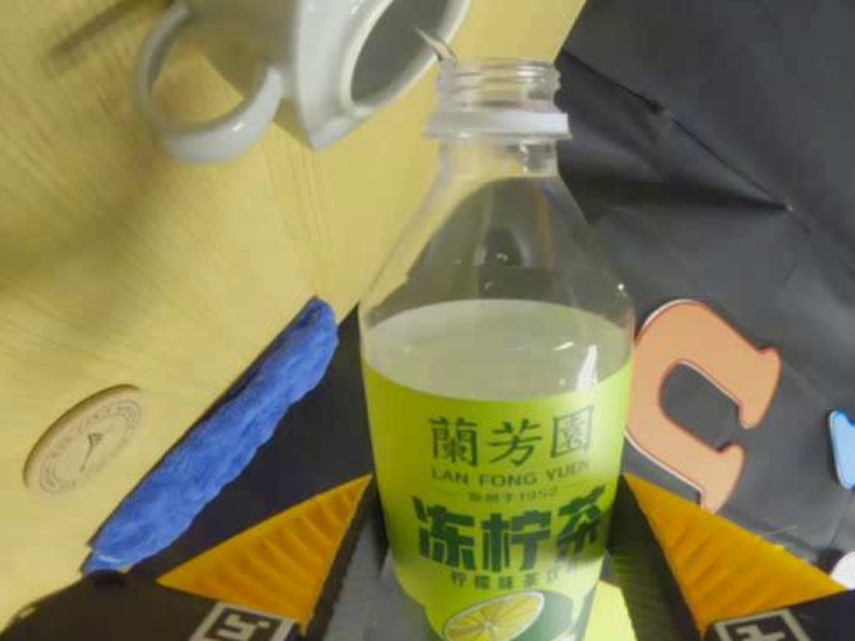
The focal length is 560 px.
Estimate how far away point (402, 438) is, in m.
0.100
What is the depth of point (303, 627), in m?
0.065
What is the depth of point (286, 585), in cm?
7.8
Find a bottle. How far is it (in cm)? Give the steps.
Location: (498, 314)
Endpoints: (365, 373), (628, 373)
Size in pixels = 628 − 365 = 263 px
True size ≈ 5.0 cm
Depth = focal length × true size / size in pixels = 560 × 5.0 / 263 = 10.6 cm
